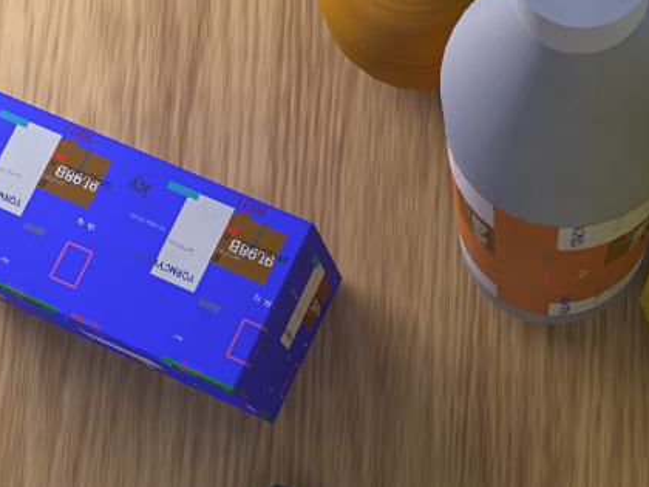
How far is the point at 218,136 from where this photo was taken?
495 mm

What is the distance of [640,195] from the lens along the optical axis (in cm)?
33.0

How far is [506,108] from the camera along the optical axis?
0.308m

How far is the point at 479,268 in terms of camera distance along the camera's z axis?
0.430 meters

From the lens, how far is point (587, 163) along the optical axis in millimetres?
310

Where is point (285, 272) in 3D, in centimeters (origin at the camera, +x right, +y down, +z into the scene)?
(-1.2, 0.9, 40.2)

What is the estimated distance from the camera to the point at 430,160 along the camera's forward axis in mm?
481

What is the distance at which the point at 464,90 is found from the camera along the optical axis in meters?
0.321

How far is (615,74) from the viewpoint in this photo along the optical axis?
0.292m

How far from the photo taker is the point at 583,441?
0.444m

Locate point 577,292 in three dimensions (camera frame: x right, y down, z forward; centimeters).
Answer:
(8.2, 1.6, 41.3)
